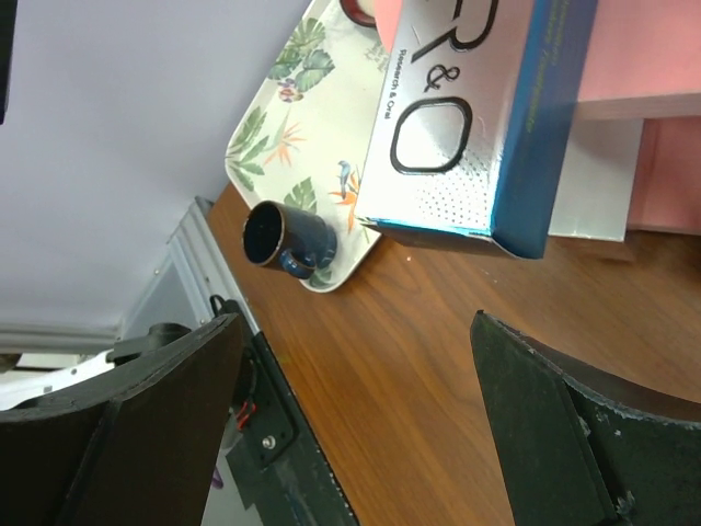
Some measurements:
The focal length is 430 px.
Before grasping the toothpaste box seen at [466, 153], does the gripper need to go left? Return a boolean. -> false
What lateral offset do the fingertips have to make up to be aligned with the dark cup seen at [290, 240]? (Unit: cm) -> left by 6.2
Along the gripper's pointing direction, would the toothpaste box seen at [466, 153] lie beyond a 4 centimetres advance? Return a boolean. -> false
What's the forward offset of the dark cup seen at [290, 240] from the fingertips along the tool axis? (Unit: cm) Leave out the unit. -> 19.2
